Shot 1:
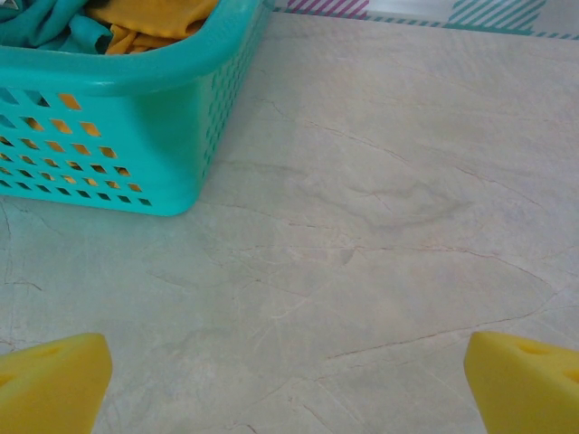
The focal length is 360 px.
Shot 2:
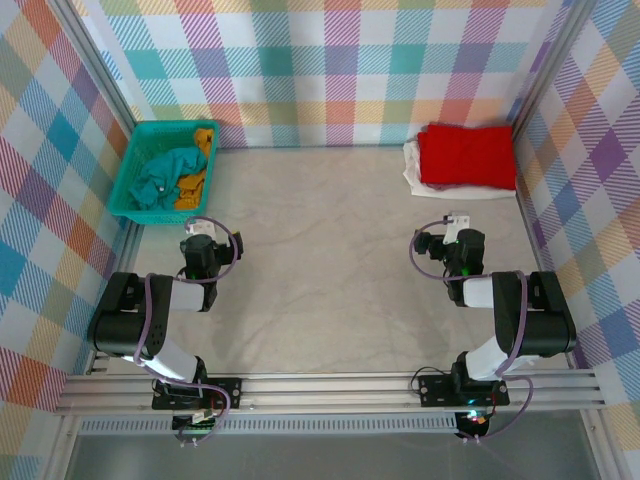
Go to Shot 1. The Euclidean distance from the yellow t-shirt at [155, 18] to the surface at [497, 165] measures 8.8 inches.
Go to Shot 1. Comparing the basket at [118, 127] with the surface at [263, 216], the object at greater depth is the surface at [263, 216].
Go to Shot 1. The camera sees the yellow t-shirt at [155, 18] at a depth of 7.5 inches.
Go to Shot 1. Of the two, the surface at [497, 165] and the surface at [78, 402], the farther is the surface at [497, 165].
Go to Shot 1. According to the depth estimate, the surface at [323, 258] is 7.0 inches from the camera.
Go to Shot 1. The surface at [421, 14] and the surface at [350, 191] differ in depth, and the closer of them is the surface at [350, 191].
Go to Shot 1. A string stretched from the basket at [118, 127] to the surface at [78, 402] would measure 3.1 inches.
